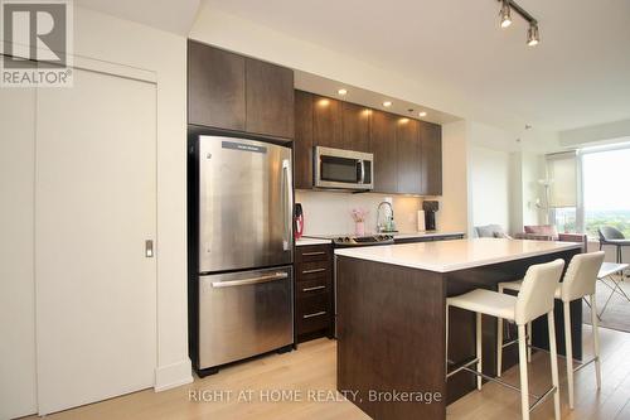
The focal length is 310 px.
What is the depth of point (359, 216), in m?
4.047
